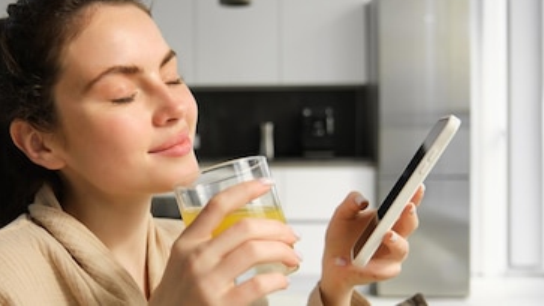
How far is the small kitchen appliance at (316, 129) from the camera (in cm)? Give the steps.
Opposite edges: (318, 109), (318, 157)
Actual size ~ 36.4 cm
Apparent size = 157 - 109 = 48 px
Focal length ~ 760 px
Distance = focal length * actual size / apparent size = 760 * 36.4 / 48 = 576.3 cm
